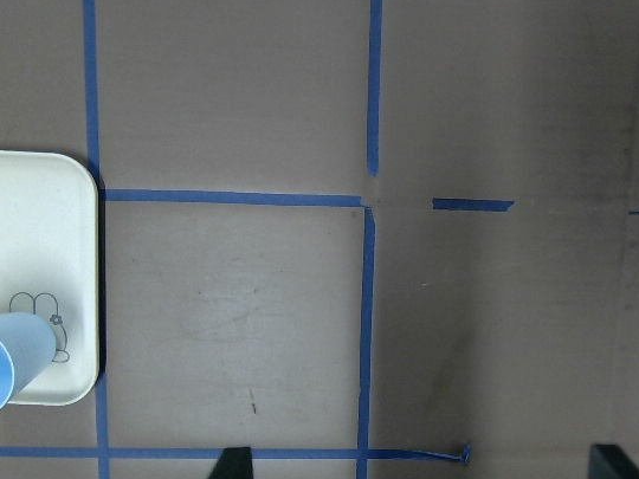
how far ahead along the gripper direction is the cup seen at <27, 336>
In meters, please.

0.280

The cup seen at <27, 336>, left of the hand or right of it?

left

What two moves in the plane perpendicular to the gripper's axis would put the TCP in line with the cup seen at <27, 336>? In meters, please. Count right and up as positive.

-0.299, -0.038

